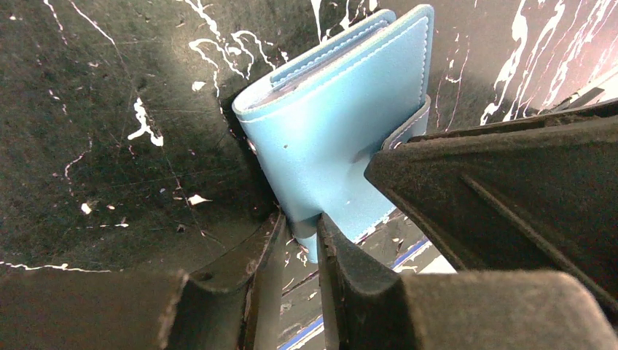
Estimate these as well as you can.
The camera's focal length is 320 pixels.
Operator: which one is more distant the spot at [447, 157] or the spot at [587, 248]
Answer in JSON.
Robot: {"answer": "spot at [447, 157]"}
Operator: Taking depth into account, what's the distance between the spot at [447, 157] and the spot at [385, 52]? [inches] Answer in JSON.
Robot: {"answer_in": 1.6}
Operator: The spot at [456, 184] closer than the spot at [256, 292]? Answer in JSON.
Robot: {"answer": false}
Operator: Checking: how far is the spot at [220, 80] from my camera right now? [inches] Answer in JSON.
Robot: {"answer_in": 3.9}
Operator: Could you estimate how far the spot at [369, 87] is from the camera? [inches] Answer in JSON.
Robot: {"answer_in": 4.4}
